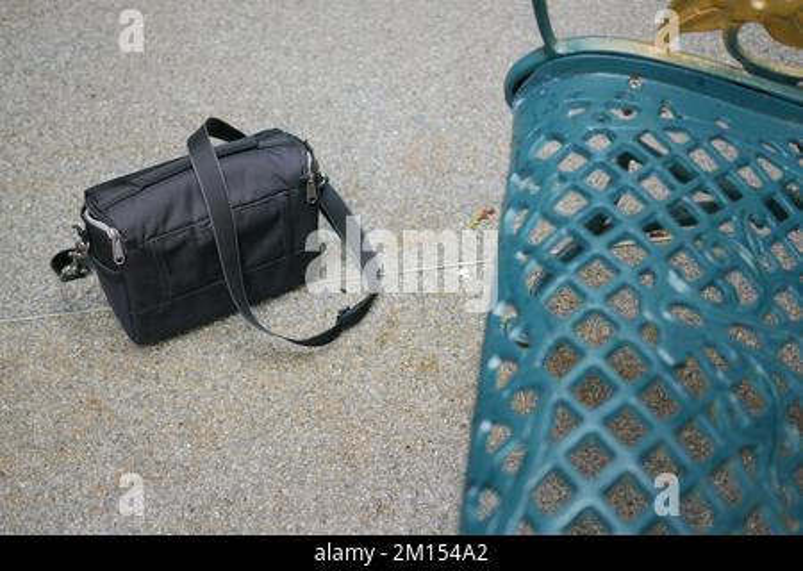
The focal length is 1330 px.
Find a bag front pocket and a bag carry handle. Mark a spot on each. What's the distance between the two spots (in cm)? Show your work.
Bag front pocket: pixel (202, 250), depth ≈ 137.2 cm
Bag carry handle: pixel (229, 231), depth ≈ 134.8 cm
Difference in the image plane ≈ 3.6 cm
Depth difference = 137.2 - 134.8 = 2.4 cm
Total distance = √(difference in the image plane² + depth difference²) = √(3.6² + 2.4²) = 4.3 cm
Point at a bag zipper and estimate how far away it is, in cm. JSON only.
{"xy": [111, 238], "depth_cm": 131.6}
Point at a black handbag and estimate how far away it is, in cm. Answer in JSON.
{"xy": [207, 232], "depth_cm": 136.7}
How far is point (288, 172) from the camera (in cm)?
139.5
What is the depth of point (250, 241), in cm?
139.9
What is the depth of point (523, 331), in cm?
100.3
